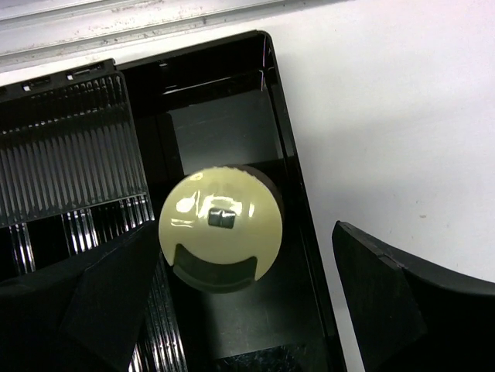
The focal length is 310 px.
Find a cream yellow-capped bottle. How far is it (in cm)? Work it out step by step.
Pixel: (220, 229)
Endpoints: (220, 167), (220, 292)
Size in the image = 292 - 167 = 125 px
Actual size ≈ 4.8 cm
Depth = focal length × actual size / size in the image = 310 × 4.8 / 125 = 11.9 cm
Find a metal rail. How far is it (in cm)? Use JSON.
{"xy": [155, 19], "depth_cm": 24.7}
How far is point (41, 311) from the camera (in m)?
0.066
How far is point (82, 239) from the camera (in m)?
0.201
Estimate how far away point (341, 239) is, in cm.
13.3
